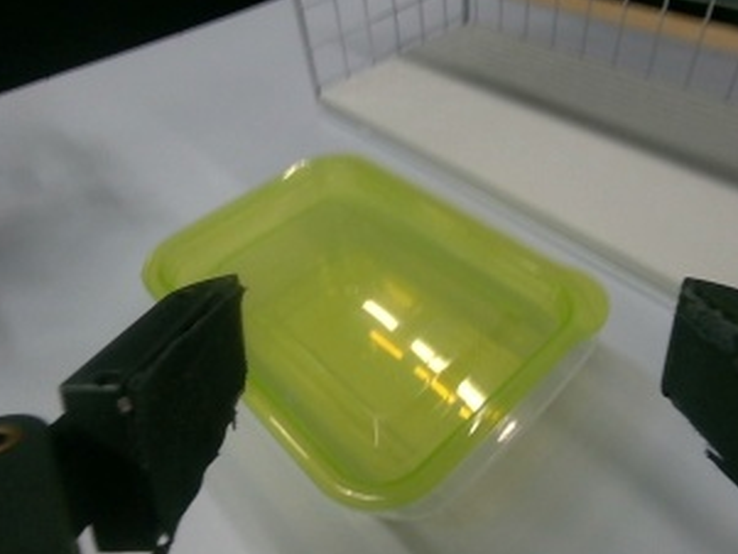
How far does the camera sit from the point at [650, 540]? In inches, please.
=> Close to 6.5 inches.
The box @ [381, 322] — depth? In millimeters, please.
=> The depth is 244 millimeters.
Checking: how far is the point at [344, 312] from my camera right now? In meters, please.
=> 0.251 meters or so.
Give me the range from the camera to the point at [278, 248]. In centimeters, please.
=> About 25.7 centimeters from the camera.
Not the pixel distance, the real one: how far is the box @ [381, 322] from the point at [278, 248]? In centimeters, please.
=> Roughly 6.1 centimeters.
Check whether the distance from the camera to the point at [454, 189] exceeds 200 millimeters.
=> yes
